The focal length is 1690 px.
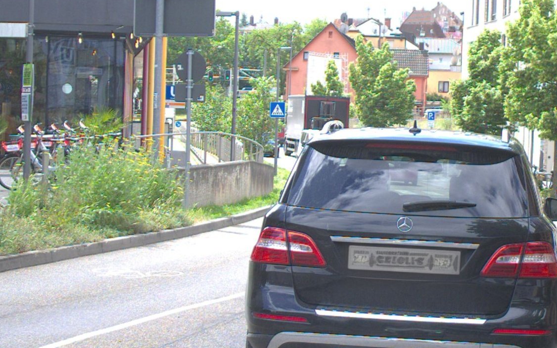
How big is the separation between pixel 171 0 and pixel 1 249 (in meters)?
15.2

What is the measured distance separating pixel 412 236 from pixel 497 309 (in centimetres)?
60

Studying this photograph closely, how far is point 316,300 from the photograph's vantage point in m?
9.38

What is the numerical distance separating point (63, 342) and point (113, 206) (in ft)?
37.8

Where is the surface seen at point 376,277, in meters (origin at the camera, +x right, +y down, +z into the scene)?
(0.54, 0.56, 9.25)

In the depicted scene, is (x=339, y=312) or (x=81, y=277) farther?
(x=81, y=277)

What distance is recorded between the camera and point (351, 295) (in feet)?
30.7

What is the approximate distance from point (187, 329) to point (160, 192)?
11.1 metres

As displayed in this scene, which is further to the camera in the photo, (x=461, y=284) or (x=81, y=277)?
(x=81, y=277)

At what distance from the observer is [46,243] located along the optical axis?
2079 cm

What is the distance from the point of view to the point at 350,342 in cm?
924

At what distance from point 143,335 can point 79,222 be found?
28.8ft

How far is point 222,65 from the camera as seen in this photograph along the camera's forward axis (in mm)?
30898

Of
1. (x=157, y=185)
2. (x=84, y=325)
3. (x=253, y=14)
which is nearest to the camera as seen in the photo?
(x=84, y=325)

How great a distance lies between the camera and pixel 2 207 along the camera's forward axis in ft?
81.5

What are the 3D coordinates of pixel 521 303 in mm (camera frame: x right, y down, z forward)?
(1322, 703, 9231)

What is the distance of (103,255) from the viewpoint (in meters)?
22.1

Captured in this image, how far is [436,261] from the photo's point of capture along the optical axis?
30.4 ft

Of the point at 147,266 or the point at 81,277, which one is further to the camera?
the point at 147,266

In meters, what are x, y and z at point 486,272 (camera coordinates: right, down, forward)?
(1.12, 0.53, 9.16)

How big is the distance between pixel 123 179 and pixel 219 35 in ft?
29.8

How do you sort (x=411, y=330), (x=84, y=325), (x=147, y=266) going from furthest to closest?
(x=147, y=266) > (x=84, y=325) > (x=411, y=330)

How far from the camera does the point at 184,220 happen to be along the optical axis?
26.9m
